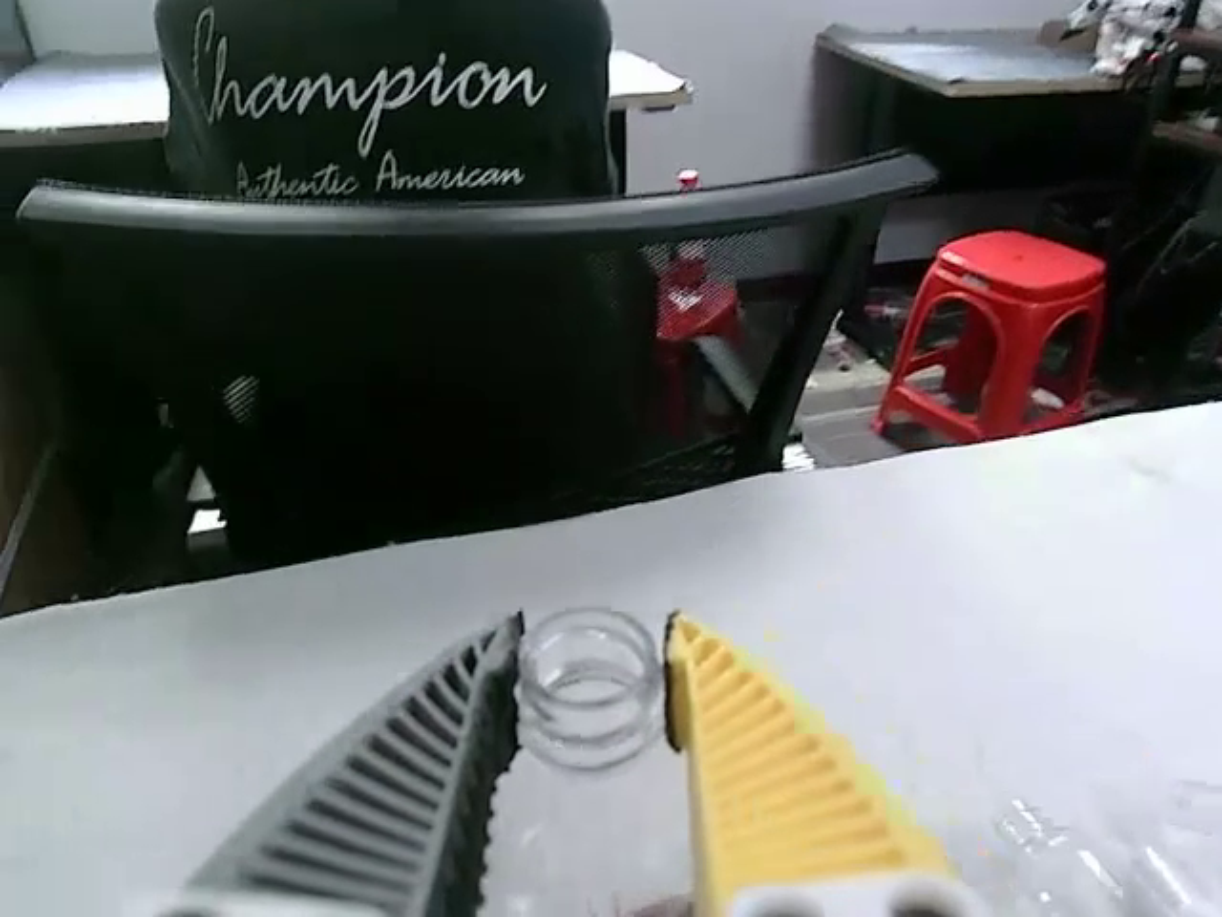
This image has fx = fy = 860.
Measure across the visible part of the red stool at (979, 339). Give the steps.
Real size ≈ 38.2 cm
Endpoints: (907, 323), (1091, 364)
Size in pixels = √((1091 − 907)² + (364 − 323)²) = 189 px
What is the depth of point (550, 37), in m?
0.794
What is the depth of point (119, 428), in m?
1.667
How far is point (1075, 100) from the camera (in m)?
2.016
